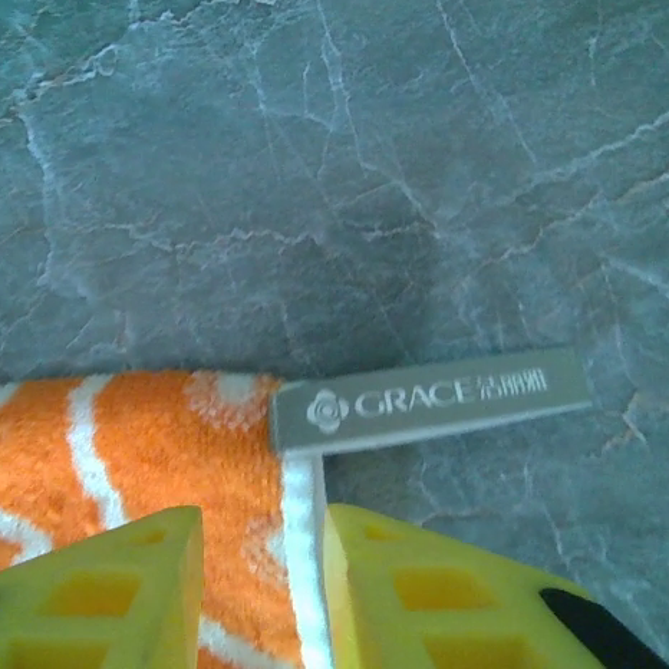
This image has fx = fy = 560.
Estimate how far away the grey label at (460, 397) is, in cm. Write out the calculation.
True size ≈ 6.5 cm
Edge pixels: (271, 423), (588, 381)
Size in the image = √((588 - 271)² + (423 - 381)²) = 320 px
Distance from the camera = focal length · true size / size in the image = 560 · 6.5 / 320 = 11.4 cm
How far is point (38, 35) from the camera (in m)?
0.127
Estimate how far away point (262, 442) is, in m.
0.110
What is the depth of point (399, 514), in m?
0.123
